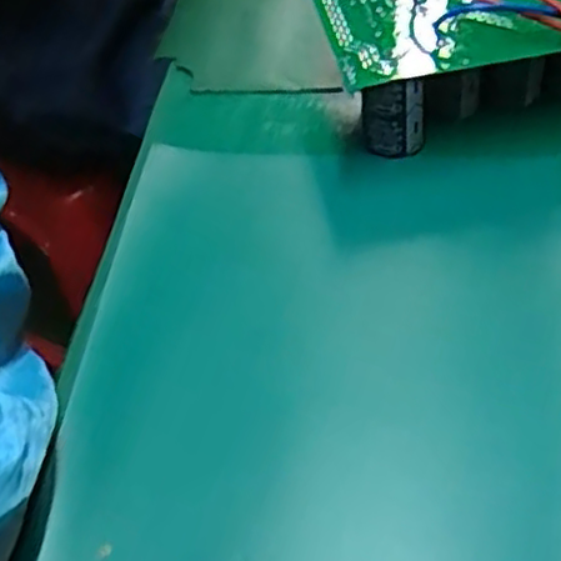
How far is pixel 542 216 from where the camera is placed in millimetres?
426

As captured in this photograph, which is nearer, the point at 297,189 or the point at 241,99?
the point at 297,189

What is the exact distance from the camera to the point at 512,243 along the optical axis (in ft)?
1.357

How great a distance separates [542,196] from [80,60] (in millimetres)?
493

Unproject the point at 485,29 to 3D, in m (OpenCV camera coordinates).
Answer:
(0.112, -0.137, 0.450)

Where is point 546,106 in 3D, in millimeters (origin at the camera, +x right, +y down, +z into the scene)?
(150, -98, 470)

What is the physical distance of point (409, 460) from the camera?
0.359 m

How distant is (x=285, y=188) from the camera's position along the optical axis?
1.493 ft

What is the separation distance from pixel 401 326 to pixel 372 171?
0.311ft

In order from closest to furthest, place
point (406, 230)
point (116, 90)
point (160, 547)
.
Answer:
point (160, 547), point (406, 230), point (116, 90)

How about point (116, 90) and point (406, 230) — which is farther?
point (116, 90)

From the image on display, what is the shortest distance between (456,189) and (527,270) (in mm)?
68

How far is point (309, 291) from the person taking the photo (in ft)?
1.427

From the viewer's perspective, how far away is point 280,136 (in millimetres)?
483

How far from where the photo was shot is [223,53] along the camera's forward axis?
53.3 cm

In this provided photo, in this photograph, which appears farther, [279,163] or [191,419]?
[279,163]

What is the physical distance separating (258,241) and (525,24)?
18.2 centimetres

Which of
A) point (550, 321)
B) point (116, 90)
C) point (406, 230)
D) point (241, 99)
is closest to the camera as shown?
point (550, 321)

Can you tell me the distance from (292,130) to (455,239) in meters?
0.119

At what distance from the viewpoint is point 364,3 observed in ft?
1.547

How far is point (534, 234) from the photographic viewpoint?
0.417 meters

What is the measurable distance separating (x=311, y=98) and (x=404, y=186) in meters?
0.091

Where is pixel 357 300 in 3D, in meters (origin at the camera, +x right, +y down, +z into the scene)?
(0.039, 0.010, 0.426)
